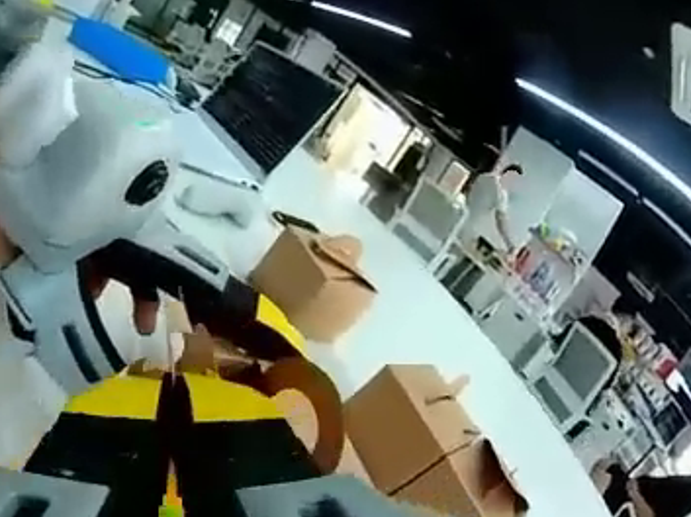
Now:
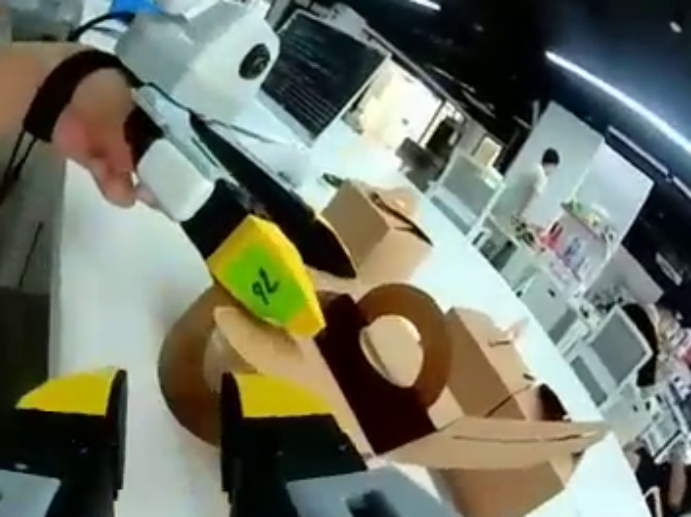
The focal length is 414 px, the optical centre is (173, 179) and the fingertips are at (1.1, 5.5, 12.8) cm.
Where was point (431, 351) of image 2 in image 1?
[329, 427]
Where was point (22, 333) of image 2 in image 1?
out of view
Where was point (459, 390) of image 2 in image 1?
[373, 458]
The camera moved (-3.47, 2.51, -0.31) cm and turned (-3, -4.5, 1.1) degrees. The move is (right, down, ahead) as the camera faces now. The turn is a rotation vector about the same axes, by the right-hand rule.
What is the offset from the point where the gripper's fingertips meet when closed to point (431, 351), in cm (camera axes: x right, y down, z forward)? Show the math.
Same point in image 1: (329, 427)
Lens distortion: too large to triangulate
Depth by eye ≈ 15.5 cm
Right of the camera ≈ 12.2 cm
Down from the camera ≈ 8.2 cm
From the fingertips = (right, down, depth) - fingertips = (12.2, 8.2, 15.5) - (1.1, 5.5, 12.8) = (11.1, 2.7, 2.7) cm
Would the fingertips close on that exact spot? no
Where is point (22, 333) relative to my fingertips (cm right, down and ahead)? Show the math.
Same point in image 1: out of view, so can't triangulate
Depth by eye ≈ 29.7 cm
Right of the camera ≈ -12.0 cm
Down from the camera ≈ 12.3 cm
From the fingertips = (right, down, depth) - fingertips = (-12.0, 12.3, 29.7) - (1.1, 5.5, 12.8) = (-13.1, 6.8, 16.9) cm
Would the fingertips close on that exact spot? no
